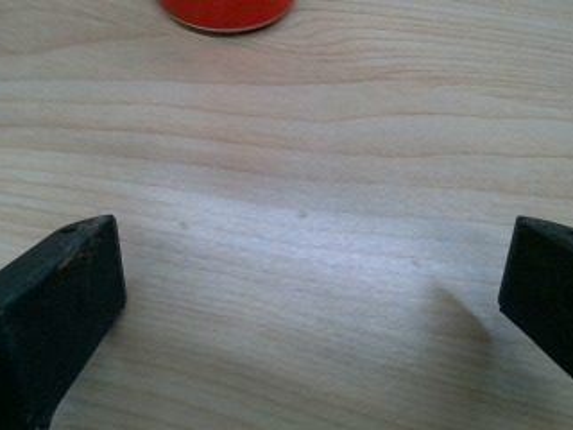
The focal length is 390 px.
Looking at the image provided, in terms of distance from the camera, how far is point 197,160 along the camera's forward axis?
0.116m

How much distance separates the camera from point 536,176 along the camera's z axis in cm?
12.3

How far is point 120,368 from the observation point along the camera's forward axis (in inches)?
3.51

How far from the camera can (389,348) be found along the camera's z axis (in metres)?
0.096

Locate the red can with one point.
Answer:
(224, 13)

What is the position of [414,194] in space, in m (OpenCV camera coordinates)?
(0.038, -0.006, 0.117)

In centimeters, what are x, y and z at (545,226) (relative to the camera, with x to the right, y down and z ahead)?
(5.1, 0.2, 7.8)

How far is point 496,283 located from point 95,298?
0.099m

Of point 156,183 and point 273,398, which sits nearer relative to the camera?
point 273,398

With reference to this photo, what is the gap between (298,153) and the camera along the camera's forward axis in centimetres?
12.0

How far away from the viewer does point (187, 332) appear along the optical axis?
9.4cm

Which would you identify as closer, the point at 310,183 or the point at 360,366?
the point at 360,366

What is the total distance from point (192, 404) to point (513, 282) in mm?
75

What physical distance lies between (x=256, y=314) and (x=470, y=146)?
0.087m

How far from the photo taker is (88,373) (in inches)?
3.47

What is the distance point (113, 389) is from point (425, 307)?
0.257ft

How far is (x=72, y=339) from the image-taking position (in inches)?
2.78

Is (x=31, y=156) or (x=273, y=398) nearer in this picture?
(x=273, y=398)
